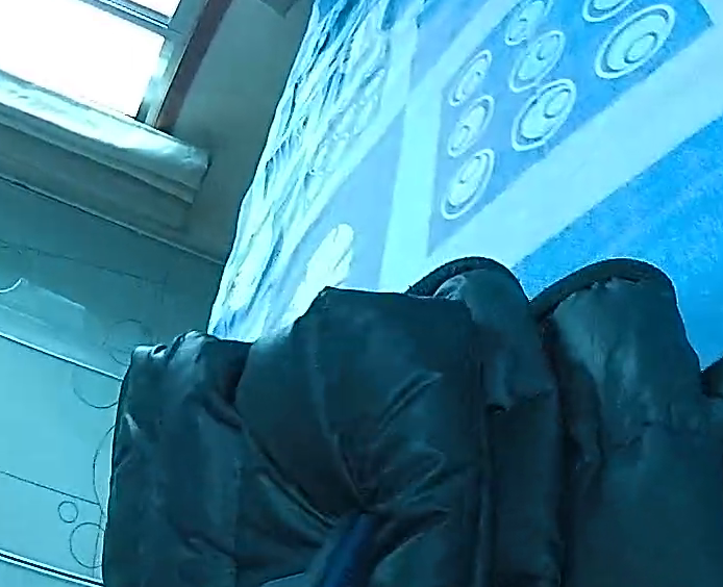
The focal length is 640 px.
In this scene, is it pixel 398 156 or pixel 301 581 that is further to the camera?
pixel 398 156

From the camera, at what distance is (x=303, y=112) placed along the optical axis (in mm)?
925

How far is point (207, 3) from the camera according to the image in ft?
5.94

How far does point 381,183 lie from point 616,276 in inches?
12.15

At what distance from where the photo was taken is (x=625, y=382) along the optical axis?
0.10 meters

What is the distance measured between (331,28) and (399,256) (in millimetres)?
873

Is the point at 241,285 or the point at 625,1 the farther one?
the point at 241,285

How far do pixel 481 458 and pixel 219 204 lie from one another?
2466mm

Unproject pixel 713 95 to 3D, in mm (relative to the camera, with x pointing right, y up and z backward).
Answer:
(96, 60, -158)

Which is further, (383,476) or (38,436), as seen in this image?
(38,436)

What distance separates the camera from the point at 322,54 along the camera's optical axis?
1.06 meters

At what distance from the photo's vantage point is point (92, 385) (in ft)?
7.11

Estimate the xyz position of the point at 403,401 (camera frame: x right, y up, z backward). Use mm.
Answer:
(7, -17, -103)

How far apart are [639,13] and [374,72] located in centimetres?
39.8

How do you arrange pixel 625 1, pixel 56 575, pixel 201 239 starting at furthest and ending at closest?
1. pixel 201 239
2. pixel 56 575
3. pixel 625 1

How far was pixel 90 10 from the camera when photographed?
1.98 meters

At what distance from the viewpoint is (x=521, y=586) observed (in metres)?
0.09

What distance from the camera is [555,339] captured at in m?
0.11

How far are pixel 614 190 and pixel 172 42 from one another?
7.143 feet

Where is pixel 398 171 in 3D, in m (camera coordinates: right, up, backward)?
(0.021, 0.074, -0.387)

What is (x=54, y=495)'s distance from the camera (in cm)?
190.8

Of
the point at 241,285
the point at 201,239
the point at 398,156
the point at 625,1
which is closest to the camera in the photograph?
the point at 625,1

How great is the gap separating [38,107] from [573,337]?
7.786 ft
